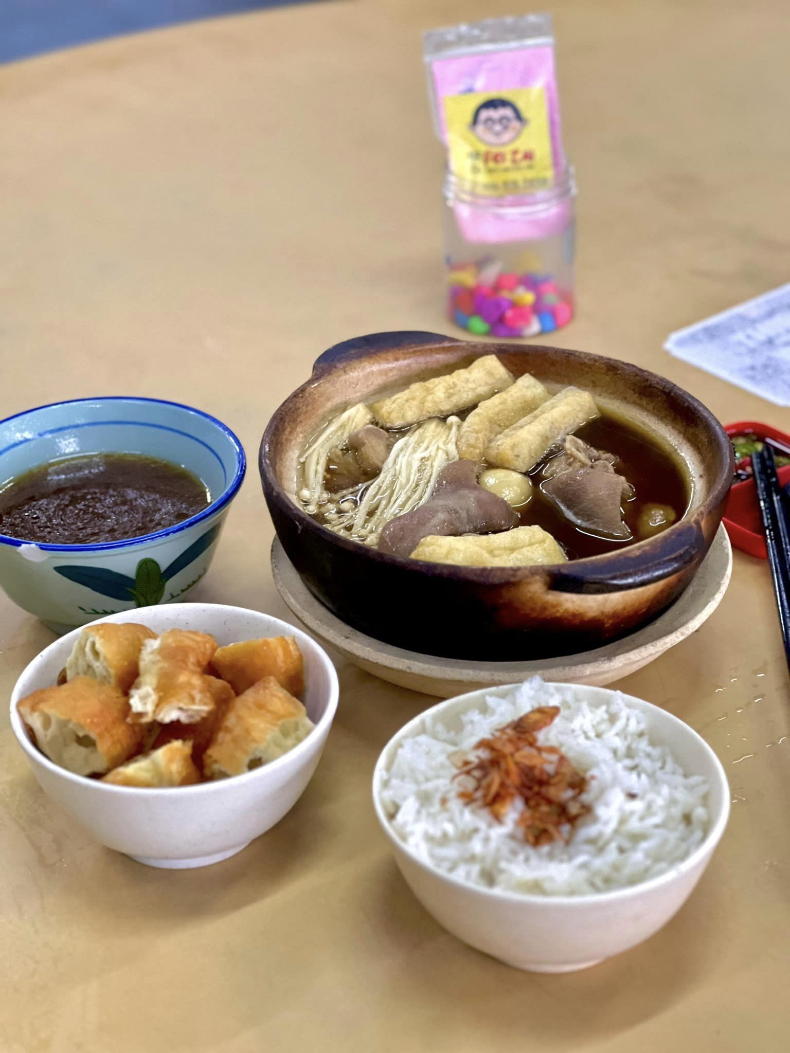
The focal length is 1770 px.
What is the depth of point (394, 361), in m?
0.818
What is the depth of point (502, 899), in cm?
56.8
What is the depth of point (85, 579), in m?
0.729
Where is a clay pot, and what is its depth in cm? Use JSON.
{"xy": [494, 592], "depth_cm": 65.5}
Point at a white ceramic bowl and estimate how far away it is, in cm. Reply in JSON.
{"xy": [559, 915], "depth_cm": 57.0}
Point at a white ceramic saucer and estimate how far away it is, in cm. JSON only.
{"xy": [512, 672], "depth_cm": 68.2}
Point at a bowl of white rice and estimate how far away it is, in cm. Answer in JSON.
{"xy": [585, 854], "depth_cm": 58.9}
